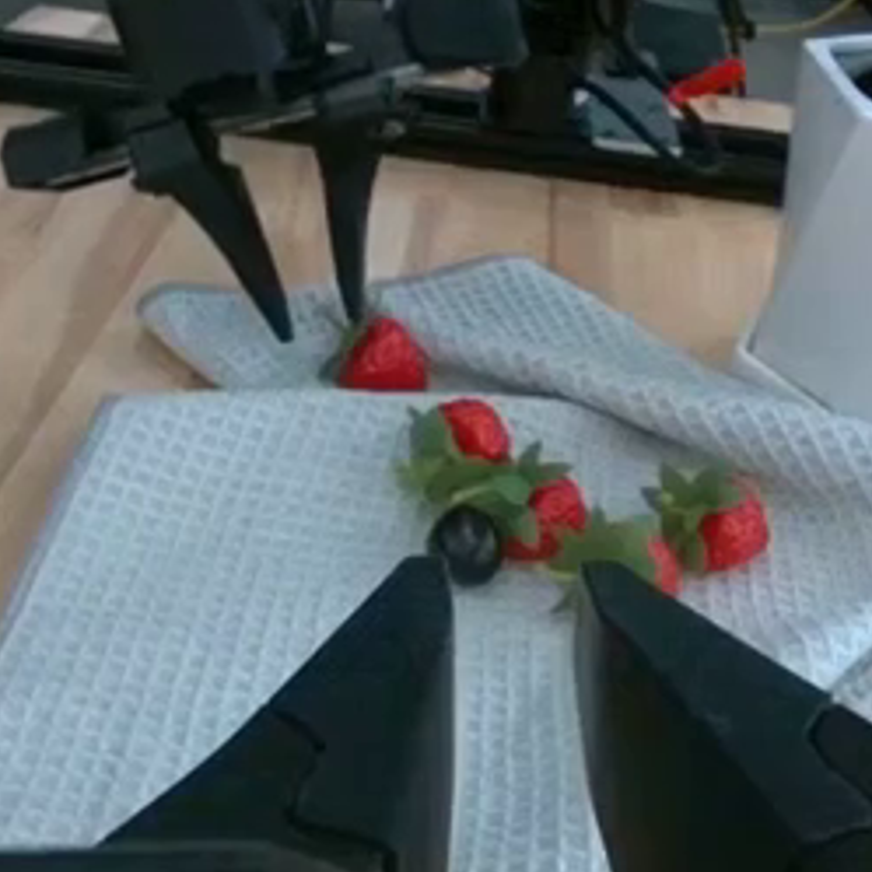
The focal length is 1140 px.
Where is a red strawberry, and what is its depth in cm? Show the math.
Pixel: (705, 506)
Edge pixels: (694, 478), (735, 567)
Apparent size = sqrt((735 - 694)**2 + (567 - 478)**2) = 98 px
Actual size ~ 3.2 cm
Distance = focal length * actual size / apparent size = 1140 * 3.2 / 98 = 37.2 cm
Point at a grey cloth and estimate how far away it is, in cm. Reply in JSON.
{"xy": [232, 523], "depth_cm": 37.2}
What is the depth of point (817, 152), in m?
0.393
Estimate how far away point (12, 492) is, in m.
0.380
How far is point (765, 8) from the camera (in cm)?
402.1
